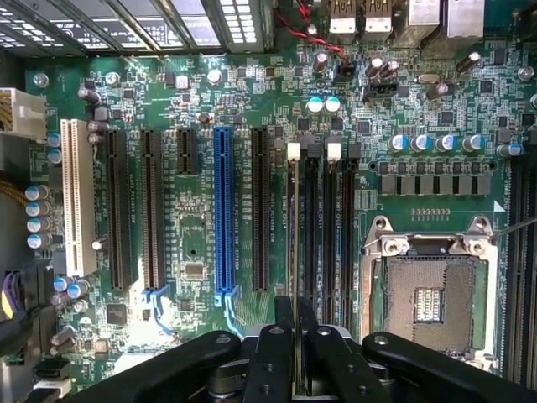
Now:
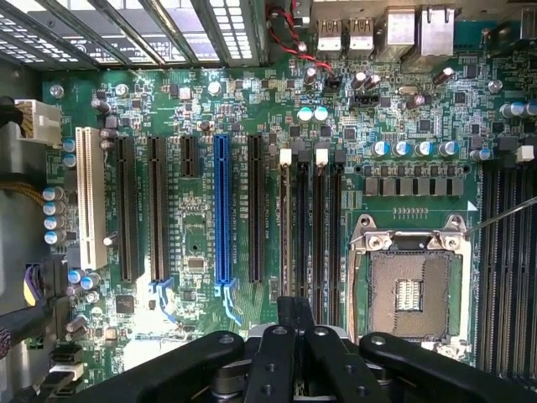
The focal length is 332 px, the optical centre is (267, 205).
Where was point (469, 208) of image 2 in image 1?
[495, 209]
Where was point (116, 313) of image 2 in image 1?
[106, 324]
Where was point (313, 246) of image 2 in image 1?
[323, 250]
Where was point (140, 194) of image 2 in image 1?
[133, 193]
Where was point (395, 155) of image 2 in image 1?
[414, 150]
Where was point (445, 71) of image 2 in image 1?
[471, 57]
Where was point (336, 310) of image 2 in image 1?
[349, 320]
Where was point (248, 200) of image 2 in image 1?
[252, 200]
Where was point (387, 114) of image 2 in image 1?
[405, 105]
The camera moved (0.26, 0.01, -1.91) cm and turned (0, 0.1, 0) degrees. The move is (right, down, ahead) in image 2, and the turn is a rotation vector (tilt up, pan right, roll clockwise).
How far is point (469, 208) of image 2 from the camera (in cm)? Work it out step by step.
Match in image 1: (495, 209)
Lens distortion: small
Without the rotation = (495, 209) rotated by (0, -0.1, 0) degrees = (494, 209)
Parallax in x = 494 - 469 = 25 px
Pixels from centre = 494 - 267 = 227 px
Depth = (focal length * move right - pixels from centre * move ahead) / parallax = (332 * 0.26 - 227 * (-1.91)) / 25 = (86.32 - (-433.57)) / 25 = 519.89 / 25 = 20.8 cm
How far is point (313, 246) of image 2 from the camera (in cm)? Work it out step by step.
Match in image 1: (323, 250)
Lens distortion: small
Without the rotation = (323, 250) rotated by (0, -0.1, 0) degrees = (322, 250)
Parallax in x = 322 - 313 = 9 px, too small to triangulate
Depth: about 20.6 cm
